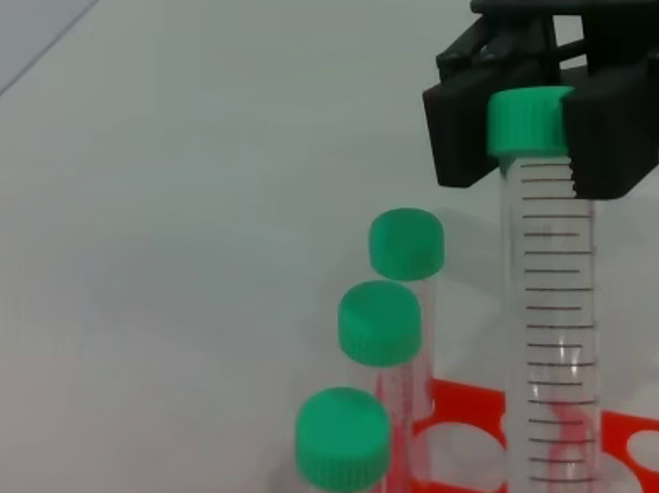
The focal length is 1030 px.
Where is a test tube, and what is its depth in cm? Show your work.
Pixel: (340, 429)
Edges: (296, 455), (389, 455)
Size in the image = 389 - 296 = 93 px
True size ≈ 2.0 cm
Distance = focal length × true size / size in the image = 1030 × 2.0 / 93 = 22.2 cm
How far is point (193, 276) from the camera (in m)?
0.457
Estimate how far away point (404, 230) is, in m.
0.286
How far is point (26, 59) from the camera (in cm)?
63.4
